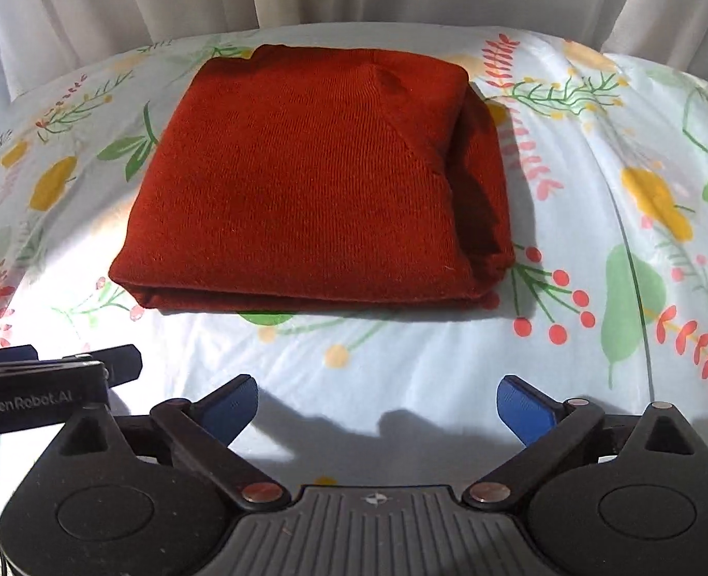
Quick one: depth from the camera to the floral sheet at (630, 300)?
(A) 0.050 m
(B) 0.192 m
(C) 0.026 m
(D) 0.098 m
B

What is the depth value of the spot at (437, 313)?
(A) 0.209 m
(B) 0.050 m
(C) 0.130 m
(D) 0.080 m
A

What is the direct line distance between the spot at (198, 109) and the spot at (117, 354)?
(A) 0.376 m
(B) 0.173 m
B

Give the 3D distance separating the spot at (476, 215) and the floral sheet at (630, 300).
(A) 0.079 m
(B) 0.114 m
B

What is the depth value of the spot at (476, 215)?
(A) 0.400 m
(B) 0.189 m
B

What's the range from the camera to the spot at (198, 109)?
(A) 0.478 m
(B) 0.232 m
B

